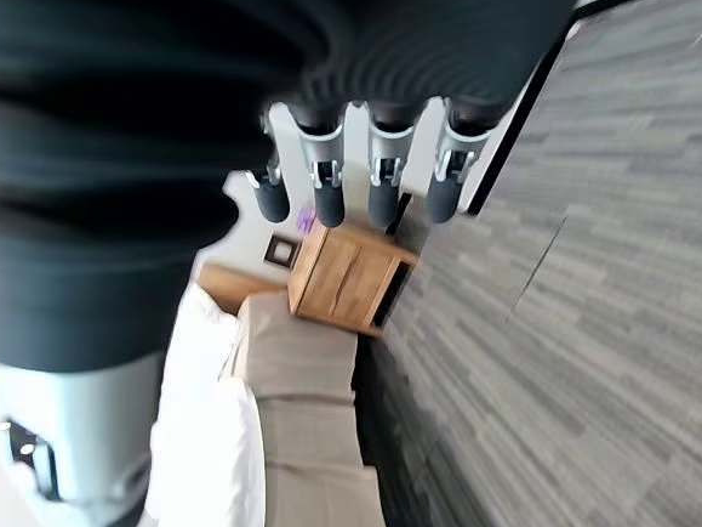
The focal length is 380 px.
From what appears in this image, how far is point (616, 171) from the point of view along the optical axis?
873mm

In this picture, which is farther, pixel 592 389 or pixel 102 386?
pixel 592 389

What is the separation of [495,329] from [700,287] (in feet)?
1.438

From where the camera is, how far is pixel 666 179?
2.535 feet

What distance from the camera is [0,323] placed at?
6.5cm

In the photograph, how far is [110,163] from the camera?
0.053 metres

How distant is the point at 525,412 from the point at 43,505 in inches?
37.01

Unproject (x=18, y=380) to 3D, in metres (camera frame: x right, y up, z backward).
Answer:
(-0.068, -0.024, -0.074)

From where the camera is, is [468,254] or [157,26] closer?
[157,26]

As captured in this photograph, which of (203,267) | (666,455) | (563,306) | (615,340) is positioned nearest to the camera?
(666,455)

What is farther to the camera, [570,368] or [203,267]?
[203,267]

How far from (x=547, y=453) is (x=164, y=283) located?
92.3cm

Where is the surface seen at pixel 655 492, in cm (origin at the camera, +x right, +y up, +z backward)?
(48.3, -36.3, -60.3)

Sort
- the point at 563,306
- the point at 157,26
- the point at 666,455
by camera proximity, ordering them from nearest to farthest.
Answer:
the point at 157,26, the point at 666,455, the point at 563,306

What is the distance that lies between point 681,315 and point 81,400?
2.809ft

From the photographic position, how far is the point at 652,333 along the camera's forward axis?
69.5 cm

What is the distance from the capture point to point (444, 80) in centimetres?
7.6

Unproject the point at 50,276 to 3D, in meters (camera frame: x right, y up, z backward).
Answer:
(-0.048, -0.002, -0.060)

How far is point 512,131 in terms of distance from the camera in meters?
1.225

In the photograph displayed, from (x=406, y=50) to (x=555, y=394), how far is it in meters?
0.914

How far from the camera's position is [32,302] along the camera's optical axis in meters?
0.062

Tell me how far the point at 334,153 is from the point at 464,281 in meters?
1.113

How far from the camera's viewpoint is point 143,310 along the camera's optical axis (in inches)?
2.84
